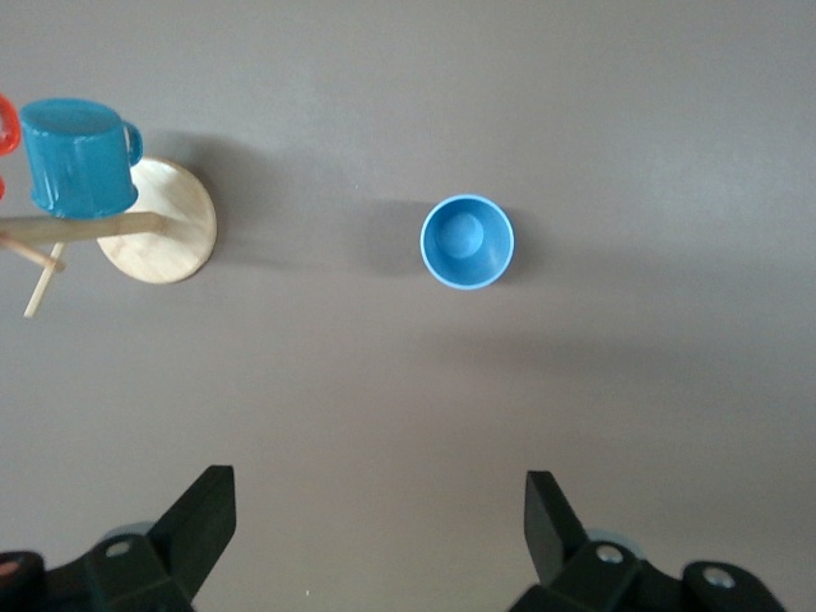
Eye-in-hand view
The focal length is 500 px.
- the light-blue cup seen at (x=83, y=149) depth: 36.0 cm.
- the light-blue cup seen at (x=83, y=149) - width: 8.5 cm.
